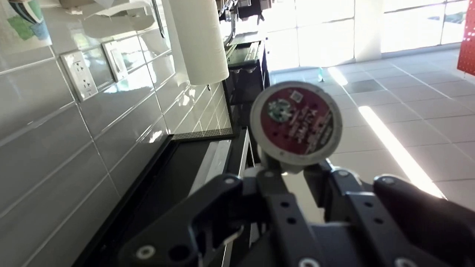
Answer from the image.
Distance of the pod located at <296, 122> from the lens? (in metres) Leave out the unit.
0.136
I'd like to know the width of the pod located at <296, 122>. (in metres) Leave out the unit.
0.045
